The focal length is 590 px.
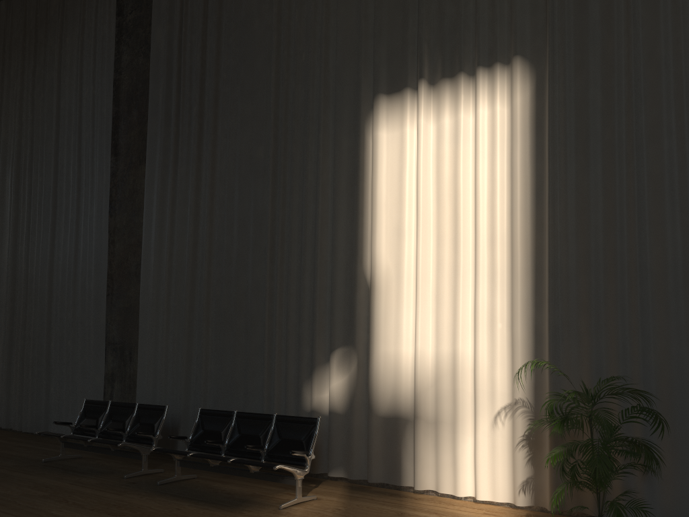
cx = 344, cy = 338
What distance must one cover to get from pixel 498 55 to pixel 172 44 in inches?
211

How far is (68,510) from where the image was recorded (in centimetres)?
541

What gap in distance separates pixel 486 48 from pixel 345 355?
3.57 metres

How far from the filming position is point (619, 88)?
5.30 m

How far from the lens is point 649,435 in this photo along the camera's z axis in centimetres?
505

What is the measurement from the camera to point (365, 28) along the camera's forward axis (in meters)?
6.89

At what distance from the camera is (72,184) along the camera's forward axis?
33.5 ft

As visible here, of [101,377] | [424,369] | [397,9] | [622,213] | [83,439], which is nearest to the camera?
[622,213]

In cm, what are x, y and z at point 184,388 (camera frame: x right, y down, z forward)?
(-224, 71, 830)

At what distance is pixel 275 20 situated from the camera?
25.1 feet

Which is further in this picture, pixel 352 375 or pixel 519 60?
pixel 352 375

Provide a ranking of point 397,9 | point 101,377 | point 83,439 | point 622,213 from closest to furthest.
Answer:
point 622,213 < point 397,9 < point 83,439 < point 101,377

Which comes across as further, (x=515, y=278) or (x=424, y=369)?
(x=424, y=369)

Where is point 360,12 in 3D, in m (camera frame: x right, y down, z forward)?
(0.19, -3.82, 6.93)

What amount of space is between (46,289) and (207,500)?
6.64 meters

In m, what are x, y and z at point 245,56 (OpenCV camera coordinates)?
(-1.33, -3.79, 7.97)

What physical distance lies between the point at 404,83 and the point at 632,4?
90.9 inches

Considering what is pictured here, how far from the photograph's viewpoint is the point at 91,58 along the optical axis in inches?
397

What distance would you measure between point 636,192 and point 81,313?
8.43m

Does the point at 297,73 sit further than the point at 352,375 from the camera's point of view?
Yes

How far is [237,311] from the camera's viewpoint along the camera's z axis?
25.7 ft

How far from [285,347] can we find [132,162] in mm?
4550

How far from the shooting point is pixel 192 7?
8.68 metres
